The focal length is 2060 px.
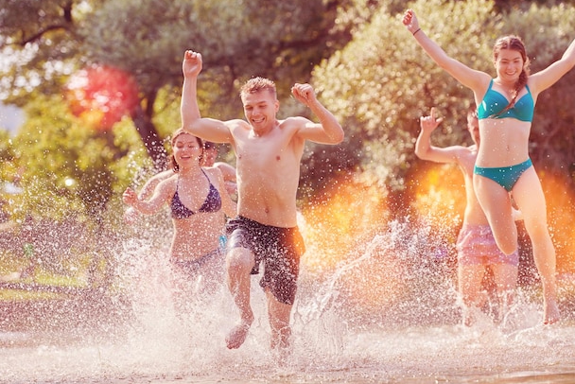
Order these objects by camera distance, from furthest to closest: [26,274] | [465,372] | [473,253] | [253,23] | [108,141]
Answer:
[108,141] > [253,23] > [26,274] > [473,253] > [465,372]

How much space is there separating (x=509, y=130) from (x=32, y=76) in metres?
35.7

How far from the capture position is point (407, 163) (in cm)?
2914

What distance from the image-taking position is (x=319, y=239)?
27.8 meters

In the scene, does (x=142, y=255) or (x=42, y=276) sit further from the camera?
(x=42, y=276)

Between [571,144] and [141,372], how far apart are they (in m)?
19.6

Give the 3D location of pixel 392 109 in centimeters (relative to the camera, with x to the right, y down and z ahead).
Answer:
(147, -115, 2865)

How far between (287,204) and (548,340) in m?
2.29

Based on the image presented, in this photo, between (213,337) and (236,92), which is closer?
(213,337)

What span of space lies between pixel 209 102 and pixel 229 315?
86.7 feet

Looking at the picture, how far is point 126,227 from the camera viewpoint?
28.1 meters

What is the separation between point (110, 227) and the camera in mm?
29745

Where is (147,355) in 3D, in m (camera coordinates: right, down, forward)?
(-0.91, 1.06, 13.41)

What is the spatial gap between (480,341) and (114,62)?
24341 mm

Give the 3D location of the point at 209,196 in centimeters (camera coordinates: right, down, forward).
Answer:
(-56, 3, 1479)

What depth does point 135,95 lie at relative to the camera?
40.4 meters

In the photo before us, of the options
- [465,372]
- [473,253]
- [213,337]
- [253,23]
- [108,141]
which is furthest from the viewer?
[108,141]

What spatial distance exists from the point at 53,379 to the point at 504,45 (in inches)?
149

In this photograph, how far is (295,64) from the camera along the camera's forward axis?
39557 mm

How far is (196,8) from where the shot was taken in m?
37.9

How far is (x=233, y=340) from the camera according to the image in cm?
1186

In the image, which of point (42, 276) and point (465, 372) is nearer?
point (465, 372)

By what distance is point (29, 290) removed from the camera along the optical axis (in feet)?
106
